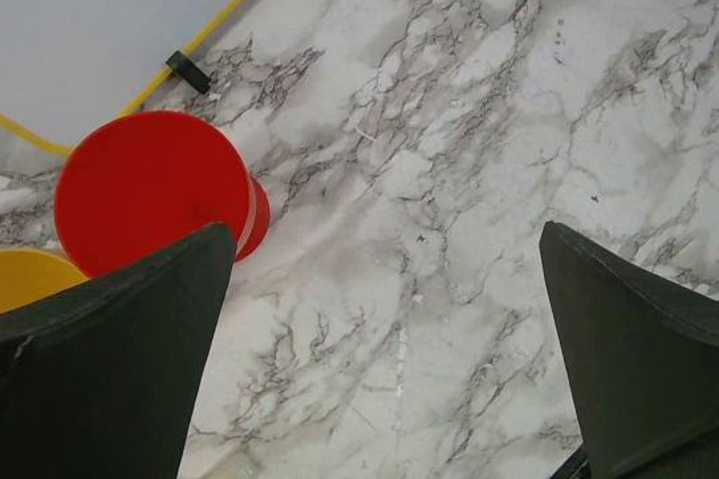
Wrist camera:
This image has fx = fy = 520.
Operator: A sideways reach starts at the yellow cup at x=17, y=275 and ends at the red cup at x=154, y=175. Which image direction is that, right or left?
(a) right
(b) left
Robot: (a) right
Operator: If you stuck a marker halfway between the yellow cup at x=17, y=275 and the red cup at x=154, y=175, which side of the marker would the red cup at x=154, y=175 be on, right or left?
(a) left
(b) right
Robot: (b) right
